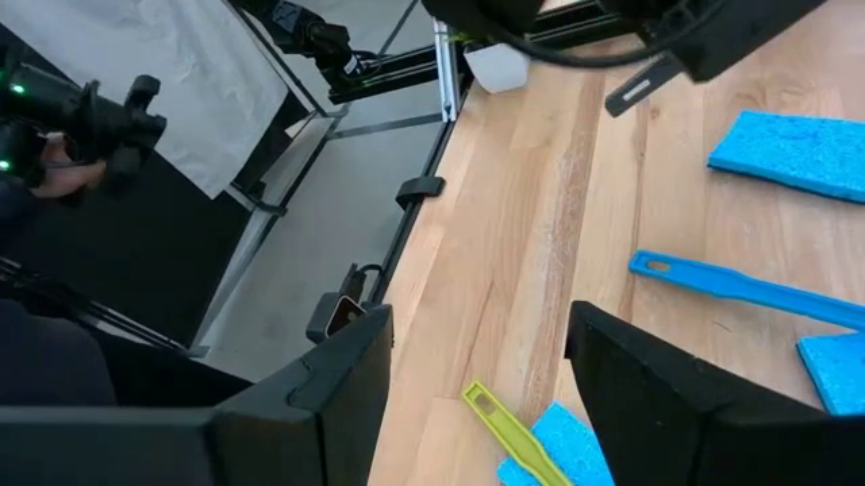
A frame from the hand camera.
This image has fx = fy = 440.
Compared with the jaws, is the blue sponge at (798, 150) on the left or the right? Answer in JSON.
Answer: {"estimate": "right"}
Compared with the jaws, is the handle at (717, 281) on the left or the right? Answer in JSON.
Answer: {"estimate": "right"}
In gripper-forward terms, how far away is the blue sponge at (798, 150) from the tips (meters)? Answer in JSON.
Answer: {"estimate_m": 0.231}
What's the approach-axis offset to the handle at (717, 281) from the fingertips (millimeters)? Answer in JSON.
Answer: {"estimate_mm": 166}
